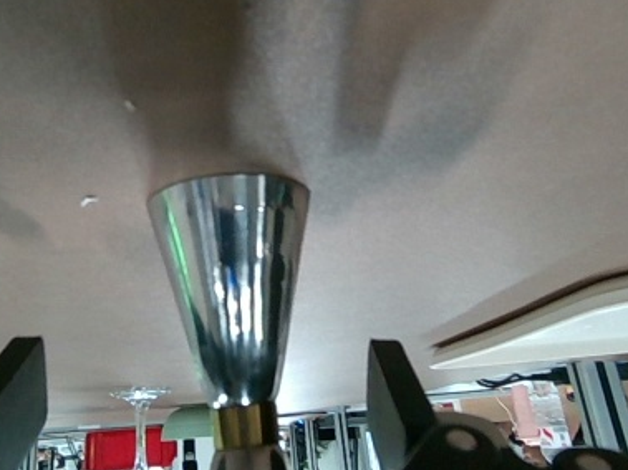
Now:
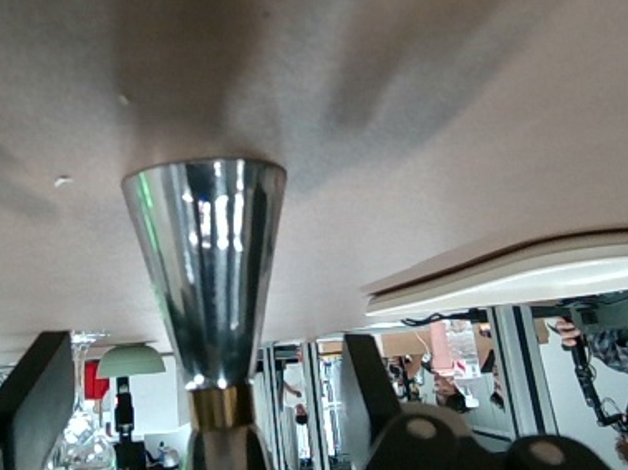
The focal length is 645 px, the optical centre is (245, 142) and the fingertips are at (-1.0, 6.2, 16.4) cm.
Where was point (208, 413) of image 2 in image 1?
[231, 432]
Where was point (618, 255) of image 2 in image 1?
out of view
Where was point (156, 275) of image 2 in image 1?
[180, 295]
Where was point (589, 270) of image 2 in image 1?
out of view
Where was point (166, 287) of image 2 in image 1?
[190, 303]
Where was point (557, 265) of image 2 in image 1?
[625, 302]
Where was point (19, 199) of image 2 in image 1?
[50, 223]
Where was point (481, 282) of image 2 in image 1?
[547, 324]
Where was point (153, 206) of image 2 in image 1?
[176, 223]
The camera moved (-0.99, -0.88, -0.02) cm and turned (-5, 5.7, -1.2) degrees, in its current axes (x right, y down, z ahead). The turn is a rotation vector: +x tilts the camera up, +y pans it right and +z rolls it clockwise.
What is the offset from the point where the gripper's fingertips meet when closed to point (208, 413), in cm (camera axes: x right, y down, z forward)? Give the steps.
In image 1: (231, 432)
Lens distortion: small
Corrected for the turn = (231, 432) rotated by (5, -5.7, 1.2) degrees = (163, 368)
Parallax in x = 163 - 208 = -45 px
Pixels from centre = 163 - 245 = -82 px
Depth = (focal length · move right - pixels from centre · move ahead) / parallax = (645 · (-0.99) - (-82) · (-0.02)) / (-45) = (-638.55 - 1.64) / (-45) = -640.19 / (-45) = 14.2 cm
Right of the camera = (x - centre x) · depth / focal length = (208 - 245) · 14.2 / 645 = -0.8 cm
Down from the camera = (y - centre y) · depth / focal length = (413 - 142) · 14.2 / 645 = 6.0 cm
From the fingertips = (right, down, depth) - fingertips = (-0.8, 6.0, 14.2) - (-1.0, 6.2, 16.4) = (0.2, -0.2, -2.2) cm
Between the fingers? yes
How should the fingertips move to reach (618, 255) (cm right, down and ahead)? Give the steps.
In image 1: out of view, so can't triangulate
Depth by eye ≈ 29.7 cm
Right of the camera ≈ 17.4 cm
Down from the camera ≈ 5.3 cm
From the fingertips = (right, down, depth) - fingertips = (17.4, 5.3, 29.7) - (-1.0, 6.2, 16.4) = (18.4, -0.9, 13.3) cm
Between the fingers? no
